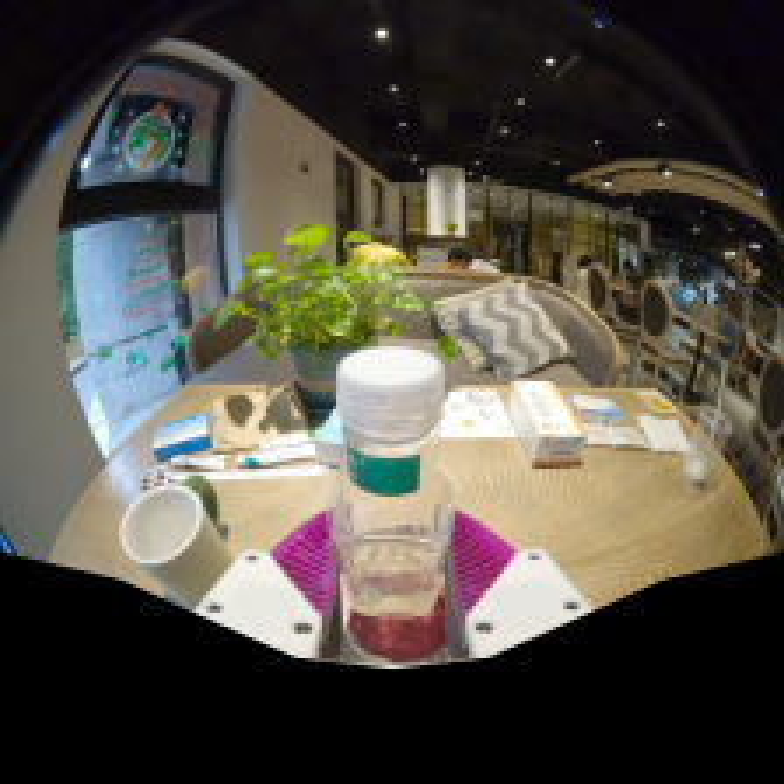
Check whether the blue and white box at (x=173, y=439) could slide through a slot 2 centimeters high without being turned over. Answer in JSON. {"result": false}
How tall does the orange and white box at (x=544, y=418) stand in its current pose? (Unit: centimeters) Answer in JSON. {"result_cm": 5.2}
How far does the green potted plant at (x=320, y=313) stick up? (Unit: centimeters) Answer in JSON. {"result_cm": 27.5}
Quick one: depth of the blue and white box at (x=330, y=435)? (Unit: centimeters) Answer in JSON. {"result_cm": 36.8}
